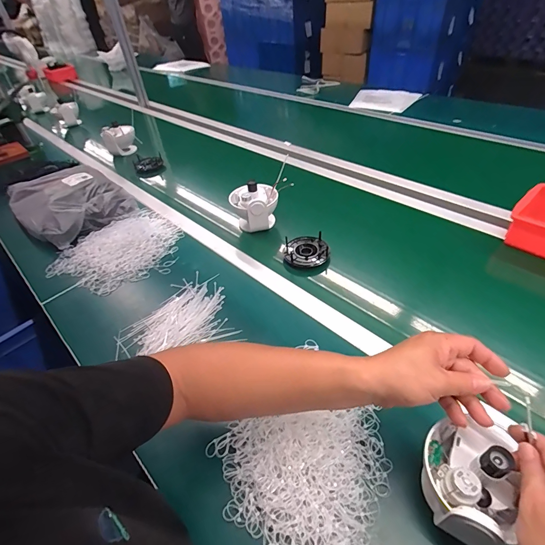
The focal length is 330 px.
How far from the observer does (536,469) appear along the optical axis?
0.298 metres

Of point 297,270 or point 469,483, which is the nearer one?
point 469,483

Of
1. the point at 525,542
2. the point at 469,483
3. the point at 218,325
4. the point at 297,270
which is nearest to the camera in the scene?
the point at 525,542

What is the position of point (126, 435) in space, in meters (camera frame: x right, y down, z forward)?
(-0.136, 0.152, 0.306)

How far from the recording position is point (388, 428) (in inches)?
17.72

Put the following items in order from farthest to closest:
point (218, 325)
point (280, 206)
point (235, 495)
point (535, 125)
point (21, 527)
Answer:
1. point (535, 125)
2. point (280, 206)
3. point (218, 325)
4. point (235, 495)
5. point (21, 527)

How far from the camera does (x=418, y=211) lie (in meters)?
0.937

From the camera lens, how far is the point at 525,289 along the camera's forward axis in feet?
2.835

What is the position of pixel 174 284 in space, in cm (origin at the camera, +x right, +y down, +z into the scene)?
(-20.6, 2.5, 69.0)

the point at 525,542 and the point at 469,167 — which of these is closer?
the point at 525,542

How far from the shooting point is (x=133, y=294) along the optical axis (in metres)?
0.688

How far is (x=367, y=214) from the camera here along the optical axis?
37.70 inches

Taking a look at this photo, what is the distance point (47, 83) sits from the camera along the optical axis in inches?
81.17

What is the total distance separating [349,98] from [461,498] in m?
1.588

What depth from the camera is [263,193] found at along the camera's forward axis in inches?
32.17

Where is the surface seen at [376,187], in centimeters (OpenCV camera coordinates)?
(29.5, -24.1, 94.1)

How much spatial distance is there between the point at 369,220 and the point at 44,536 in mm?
934

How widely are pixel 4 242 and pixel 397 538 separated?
101.1cm

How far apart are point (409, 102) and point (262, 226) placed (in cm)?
106.1

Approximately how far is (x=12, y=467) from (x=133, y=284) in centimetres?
54.1

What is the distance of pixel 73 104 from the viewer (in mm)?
1459

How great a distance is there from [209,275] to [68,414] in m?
0.475

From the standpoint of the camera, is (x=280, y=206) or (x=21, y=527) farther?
(x=280, y=206)
